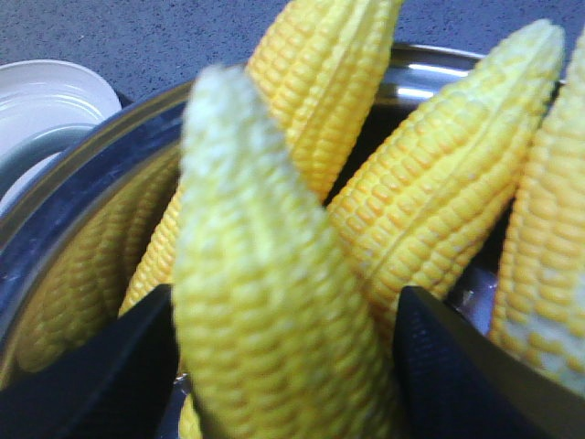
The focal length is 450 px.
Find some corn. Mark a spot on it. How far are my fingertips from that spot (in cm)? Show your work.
Where the fingertips would meet: pixel (292, 319), depth ≈ 12.0 cm
Corn: pixel (417, 210), depth ≈ 11.8 cm
Forward = object depth − fingertip depth = 11.8 − 12.0 = -0.2 cm
Right of the fingertips ≈ 3.2 cm
Down from the fingertips ≈ -2.9 cm
Total distance = √(forward² + right² + down²) = √((-0.2)² + 3.2² + (-2.9)²) = 4.3 cm
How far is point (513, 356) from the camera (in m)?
0.102
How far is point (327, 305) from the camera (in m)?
0.091
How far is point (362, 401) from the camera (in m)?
0.097
